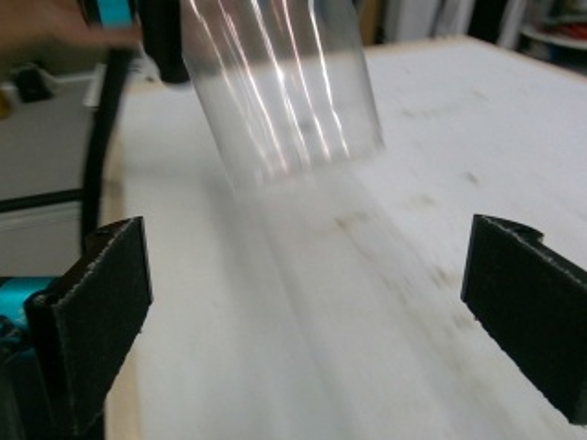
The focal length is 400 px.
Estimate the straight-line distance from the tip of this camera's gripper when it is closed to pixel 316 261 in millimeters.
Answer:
134

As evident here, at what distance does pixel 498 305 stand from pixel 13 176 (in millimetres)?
1720

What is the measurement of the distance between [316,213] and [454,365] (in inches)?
5.10

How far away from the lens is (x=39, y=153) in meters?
1.544

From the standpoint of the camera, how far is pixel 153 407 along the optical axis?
0.566 ft

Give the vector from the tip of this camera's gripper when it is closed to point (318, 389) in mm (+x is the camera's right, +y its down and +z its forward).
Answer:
(11, 70, 68)

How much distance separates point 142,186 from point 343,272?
0.571 ft

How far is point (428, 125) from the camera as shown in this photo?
1.267ft

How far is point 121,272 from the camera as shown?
0.272 feet

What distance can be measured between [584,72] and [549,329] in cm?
284.1

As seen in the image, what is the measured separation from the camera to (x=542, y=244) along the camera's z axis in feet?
0.272

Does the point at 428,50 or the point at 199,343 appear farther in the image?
the point at 428,50

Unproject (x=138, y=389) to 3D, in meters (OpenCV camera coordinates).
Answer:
(-0.072, 0.079, 0.179)

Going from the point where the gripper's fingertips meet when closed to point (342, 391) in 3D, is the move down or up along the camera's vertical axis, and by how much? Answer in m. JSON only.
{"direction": "down", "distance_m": 0.071}

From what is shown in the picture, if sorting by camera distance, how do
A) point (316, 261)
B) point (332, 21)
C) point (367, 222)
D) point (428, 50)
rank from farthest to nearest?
1. point (428, 50)
2. point (367, 222)
3. point (316, 261)
4. point (332, 21)

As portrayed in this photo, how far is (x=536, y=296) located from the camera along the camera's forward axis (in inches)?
3.13

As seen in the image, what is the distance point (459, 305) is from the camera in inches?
8.65

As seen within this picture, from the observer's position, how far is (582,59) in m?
2.455

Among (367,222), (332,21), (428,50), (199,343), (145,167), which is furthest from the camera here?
(428,50)

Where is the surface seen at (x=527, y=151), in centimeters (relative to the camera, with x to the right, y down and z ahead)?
(19.5, -5.8, 34.7)

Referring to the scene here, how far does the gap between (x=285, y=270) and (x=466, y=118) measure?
0.882 feet

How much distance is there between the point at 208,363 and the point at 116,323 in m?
0.121

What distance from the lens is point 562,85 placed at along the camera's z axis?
460 millimetres

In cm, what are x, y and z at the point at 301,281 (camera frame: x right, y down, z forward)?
(0.4, 3.5, 23.1)

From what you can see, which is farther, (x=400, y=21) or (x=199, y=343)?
(x=400, y=21)

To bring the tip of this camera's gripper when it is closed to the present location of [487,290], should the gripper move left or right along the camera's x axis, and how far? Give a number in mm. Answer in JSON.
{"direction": "right", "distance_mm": 44}
